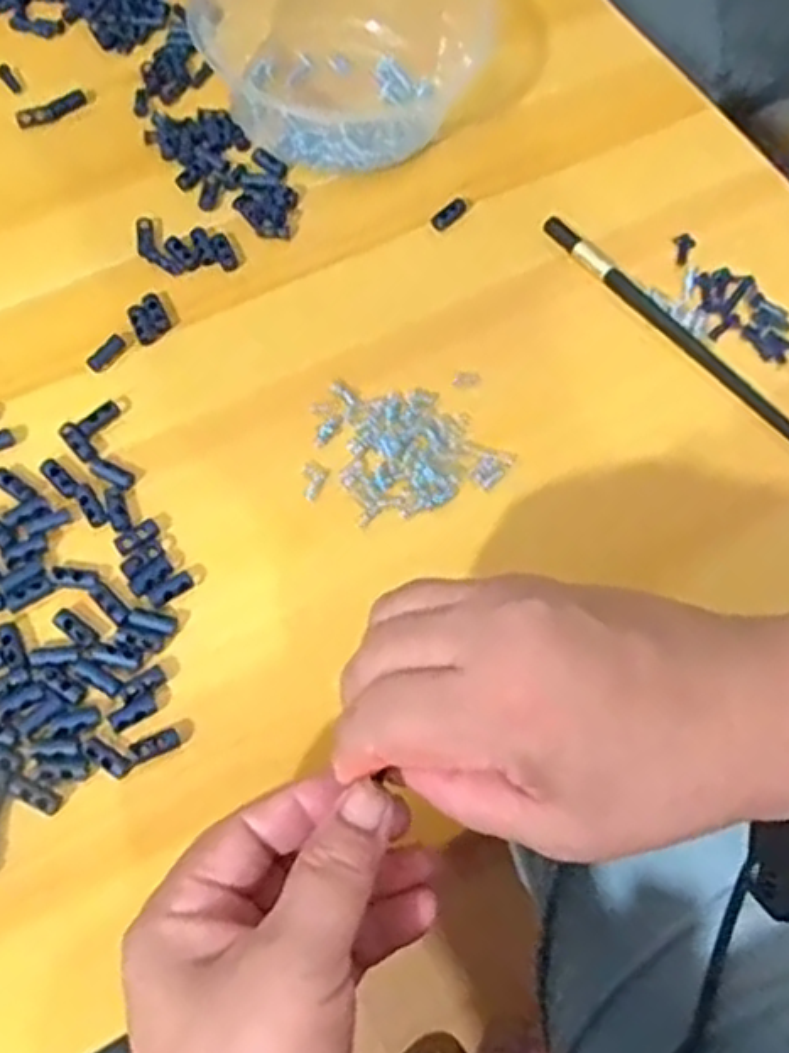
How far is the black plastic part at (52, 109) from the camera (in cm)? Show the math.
Opposite edges: (17, 124), (89, 97)
Actual size: about 3.8 cm
Apparent size = sqrt((89 - 17)^2 + (124 - 97)^2) = 77 px
Focal length: about 980 px
Distance from the camera = focal length * actual size / apparent size = 980 * 3.8 / 77 = 48.4 cm
